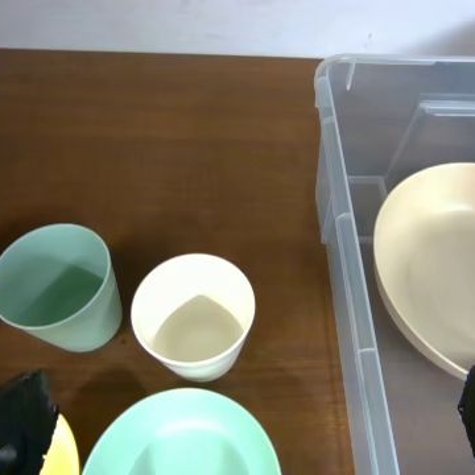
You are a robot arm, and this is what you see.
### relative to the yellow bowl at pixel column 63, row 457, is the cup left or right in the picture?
Right

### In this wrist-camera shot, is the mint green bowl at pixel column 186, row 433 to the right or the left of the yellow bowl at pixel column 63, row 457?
Right

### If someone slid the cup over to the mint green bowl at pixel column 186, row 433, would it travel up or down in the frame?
Down

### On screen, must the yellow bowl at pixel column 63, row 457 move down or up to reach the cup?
Up

